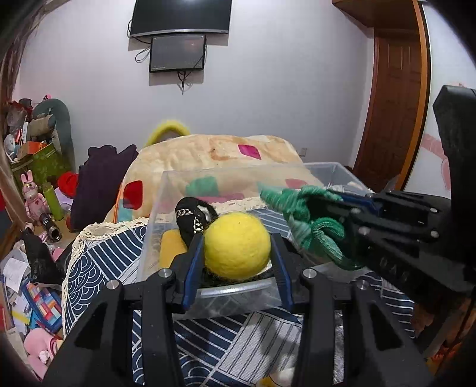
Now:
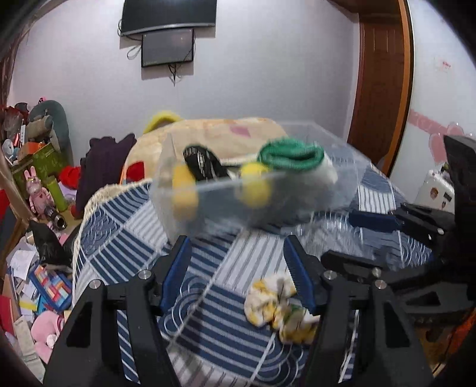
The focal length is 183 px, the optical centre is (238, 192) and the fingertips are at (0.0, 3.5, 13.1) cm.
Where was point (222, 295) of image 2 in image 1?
[226, 385]
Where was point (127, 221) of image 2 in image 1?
[116, 277]
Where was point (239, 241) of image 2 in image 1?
[247, 327]
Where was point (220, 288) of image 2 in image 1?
[224, 375]
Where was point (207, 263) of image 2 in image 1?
[210, 348]
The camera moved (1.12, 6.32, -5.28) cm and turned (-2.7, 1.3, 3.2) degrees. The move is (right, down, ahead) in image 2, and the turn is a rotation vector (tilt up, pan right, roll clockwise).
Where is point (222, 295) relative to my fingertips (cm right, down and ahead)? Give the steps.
Match in image 1: (226, 385)
Lens distortion: too large to triangulate
Estimated depth ≈ 15.0 cm
Right of the camera ≈ -1.5 cm
Down from the camera ≈ 9.5 cm
From the fingertips = (right, down, depth) - fingertips = (-1.5, 9.5, 15.0) - (0.0, 3.5, 13.1) = (-1.5, 6.0, 1.9) cm
Between the fingers? no
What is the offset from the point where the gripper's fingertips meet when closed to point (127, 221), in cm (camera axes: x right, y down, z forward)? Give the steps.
Match in image 1: (116, 277)
Lens distortion: too large to triangulate
Estimated depth ≈ 22.1 cm
Right of the camera ≈ -15.6 cm
Down from the camera ≈ 3.9 cm
From the fingertips = (right, down, depth) - fingertips = (-15.6, 3.9, 22.1) - (0.0, 3.5, 13.1) = (-15.6, 0.4, 9.0) cm
Between the fingers? no
